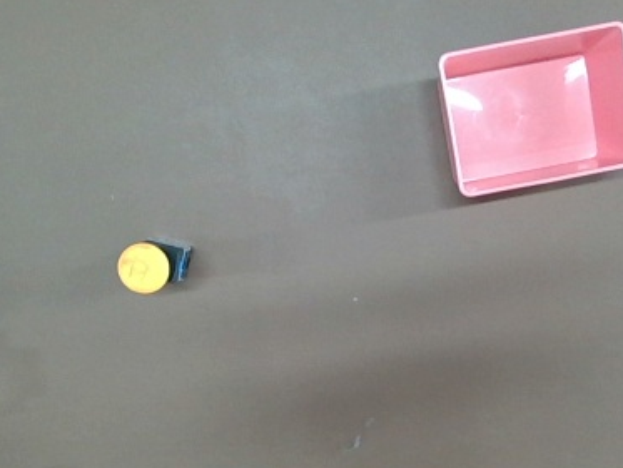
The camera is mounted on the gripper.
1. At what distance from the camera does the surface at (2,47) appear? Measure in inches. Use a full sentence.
The range from the camera to the surface at (2,47) is 22.8 inches.
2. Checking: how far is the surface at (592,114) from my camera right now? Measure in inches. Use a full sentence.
Relative to the camera, the surface at (592,114) sits at a depth of 21.5 inches.
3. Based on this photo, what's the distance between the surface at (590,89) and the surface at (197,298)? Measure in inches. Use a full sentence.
The estimated distance from the surface at (197,298) to the surface at (590,89) is 15.3 inches.
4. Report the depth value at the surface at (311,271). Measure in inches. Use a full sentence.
By my estimate, the surface at (311,271) is 22.7 inches from the camera.
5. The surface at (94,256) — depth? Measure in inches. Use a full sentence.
In camera coordinates, the surface at (94,256) has a depth of 23.1 inches.
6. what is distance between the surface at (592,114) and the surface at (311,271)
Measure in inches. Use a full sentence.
The distance from the surface at (592,114) to the surface at (311,271) is 11.0 inches.
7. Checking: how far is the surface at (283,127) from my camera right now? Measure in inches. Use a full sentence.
Along the camera's viewing axis, the surface at (283,127) is 22.4 inches out.
